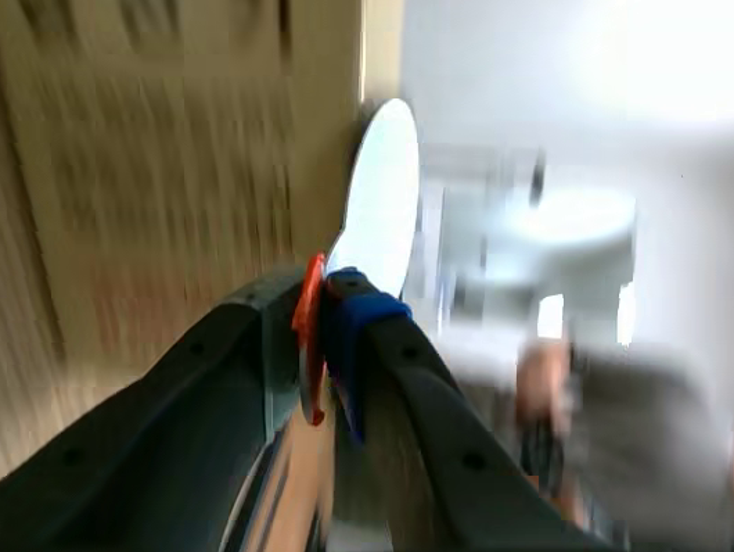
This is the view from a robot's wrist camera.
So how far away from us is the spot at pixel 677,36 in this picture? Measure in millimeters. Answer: The spot at pixel 677,36 sits about 1517 millimeters away.
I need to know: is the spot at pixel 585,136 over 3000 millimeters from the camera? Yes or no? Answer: no
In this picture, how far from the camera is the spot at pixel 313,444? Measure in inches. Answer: I'd estimate 27.8 inches.
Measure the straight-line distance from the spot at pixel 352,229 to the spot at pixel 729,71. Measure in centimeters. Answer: Around 196.5 centimeters, point to point.
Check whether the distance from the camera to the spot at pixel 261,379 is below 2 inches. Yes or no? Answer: no
